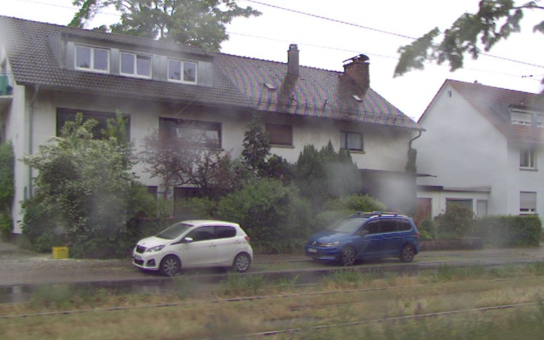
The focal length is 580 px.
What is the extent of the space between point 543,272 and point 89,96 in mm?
17922

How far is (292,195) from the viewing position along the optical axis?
73.9ft

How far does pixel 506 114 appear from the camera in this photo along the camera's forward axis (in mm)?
40453

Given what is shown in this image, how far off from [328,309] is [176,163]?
45.0 ft

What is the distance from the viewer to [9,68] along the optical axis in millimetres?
25295

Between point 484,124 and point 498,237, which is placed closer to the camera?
point 498,237

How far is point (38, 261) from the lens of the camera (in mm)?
16567

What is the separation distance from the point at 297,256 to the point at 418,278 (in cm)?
680

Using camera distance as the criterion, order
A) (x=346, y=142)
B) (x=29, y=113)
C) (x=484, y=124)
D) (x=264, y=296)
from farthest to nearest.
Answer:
(x=484, y=124) > (x=346, y=142) > (x=29, y=113) > (x=264, y=296)

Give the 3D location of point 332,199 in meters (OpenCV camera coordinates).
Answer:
(2.66, 1.28, 26.03)

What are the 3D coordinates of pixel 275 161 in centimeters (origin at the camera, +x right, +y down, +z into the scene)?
(9, -32, 2376)

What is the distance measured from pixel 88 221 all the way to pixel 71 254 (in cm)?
115

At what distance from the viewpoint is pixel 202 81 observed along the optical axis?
90.8ft

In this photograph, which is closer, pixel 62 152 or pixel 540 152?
pixel 62 152

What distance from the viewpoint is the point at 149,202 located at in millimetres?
19571

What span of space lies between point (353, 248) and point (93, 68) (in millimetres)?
13394

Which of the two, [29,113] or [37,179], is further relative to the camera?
[29,113]

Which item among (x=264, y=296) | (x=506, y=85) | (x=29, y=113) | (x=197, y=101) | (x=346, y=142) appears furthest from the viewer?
(x=506, y=85)

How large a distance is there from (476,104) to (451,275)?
28377 mm

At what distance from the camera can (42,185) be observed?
18596 mm

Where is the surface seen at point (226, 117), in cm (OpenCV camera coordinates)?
(-221, -236, 2764)

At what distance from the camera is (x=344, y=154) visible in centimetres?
2816

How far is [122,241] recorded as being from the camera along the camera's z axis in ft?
63.2
